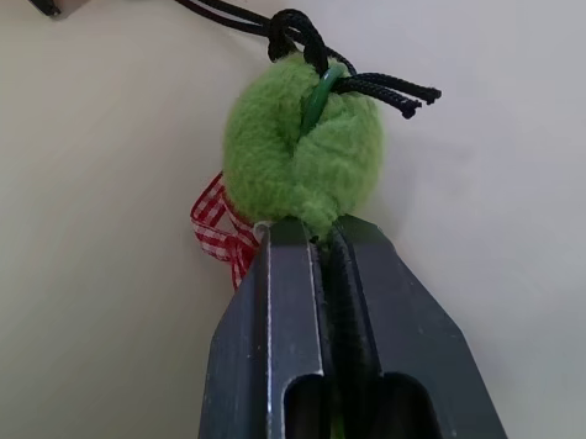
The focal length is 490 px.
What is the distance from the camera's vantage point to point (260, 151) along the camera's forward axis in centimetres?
9.6

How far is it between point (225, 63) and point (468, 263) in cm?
8.0

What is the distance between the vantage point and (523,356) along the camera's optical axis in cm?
10.3

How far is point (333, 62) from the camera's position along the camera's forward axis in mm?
101

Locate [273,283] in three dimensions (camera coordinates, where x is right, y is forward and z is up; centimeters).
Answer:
(-0.3, 6.8, -0.9)

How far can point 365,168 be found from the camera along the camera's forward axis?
3.78 inches

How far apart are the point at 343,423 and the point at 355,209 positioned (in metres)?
0.042

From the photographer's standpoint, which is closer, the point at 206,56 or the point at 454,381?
the point at 454,381

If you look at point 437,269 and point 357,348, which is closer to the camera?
point 357,348

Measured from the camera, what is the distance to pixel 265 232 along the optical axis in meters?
0.086

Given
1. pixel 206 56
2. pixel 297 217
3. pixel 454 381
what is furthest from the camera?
pixel 206 56

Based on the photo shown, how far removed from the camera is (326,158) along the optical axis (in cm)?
9.3

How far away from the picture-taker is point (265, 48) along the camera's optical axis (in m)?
0.131

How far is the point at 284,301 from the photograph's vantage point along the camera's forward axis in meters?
0.065

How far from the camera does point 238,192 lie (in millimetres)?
97

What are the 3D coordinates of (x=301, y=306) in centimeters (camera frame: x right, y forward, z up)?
(0.1, 6.5, -1.1)

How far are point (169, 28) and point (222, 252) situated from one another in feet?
0.233

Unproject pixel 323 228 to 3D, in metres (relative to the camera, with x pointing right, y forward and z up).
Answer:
(0.006, 0.090, -0.002)

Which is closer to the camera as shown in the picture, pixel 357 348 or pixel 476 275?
pixel 357 348

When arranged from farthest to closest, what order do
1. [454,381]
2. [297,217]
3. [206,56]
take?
[206,56]
[297,217]
[454,381]
